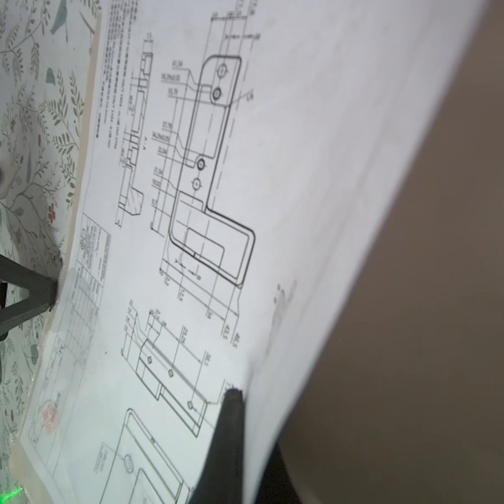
**If the gripper's fingertips are the origin and the axes are the camera's (x right, y down, z forward), what are the line drawing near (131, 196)'s coordinates in inches?**
(-2.2, -2.9, 1.9)

